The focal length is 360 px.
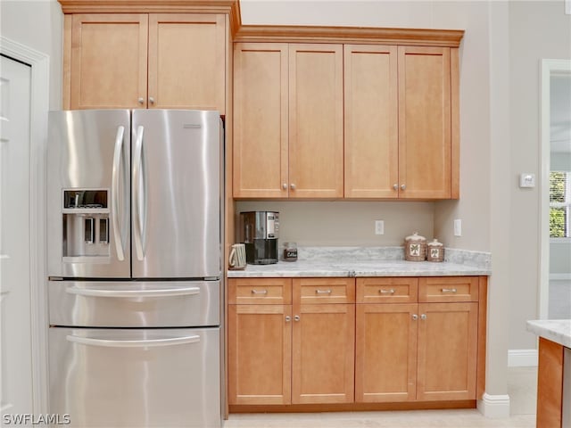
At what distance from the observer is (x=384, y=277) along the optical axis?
2.25 metres

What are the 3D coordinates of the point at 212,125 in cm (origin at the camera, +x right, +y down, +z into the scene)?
(-41, -50, 203)

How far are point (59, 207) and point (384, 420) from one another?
2.30 metres

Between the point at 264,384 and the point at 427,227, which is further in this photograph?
the point at 427,227

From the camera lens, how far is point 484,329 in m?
2.27

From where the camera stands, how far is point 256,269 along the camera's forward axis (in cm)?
229

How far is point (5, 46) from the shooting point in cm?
189

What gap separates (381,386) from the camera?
2.25 m

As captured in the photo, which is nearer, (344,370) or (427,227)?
(344,370)

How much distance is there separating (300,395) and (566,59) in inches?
132

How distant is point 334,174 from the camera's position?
2.60 metres

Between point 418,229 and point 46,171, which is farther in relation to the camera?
point 418,229

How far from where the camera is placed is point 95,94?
2242mm

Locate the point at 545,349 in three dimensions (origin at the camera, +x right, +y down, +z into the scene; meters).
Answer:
(0.70, 0.37, 0.98)

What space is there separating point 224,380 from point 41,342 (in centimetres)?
106

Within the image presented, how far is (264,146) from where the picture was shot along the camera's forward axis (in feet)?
8.41

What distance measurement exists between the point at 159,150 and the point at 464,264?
2.11m

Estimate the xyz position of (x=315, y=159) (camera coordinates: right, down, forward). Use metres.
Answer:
(0.22, -0.39, 2.59)

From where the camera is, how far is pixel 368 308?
2238 millimetres

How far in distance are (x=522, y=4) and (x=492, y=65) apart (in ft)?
3.95

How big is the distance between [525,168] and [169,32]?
9.49 feet
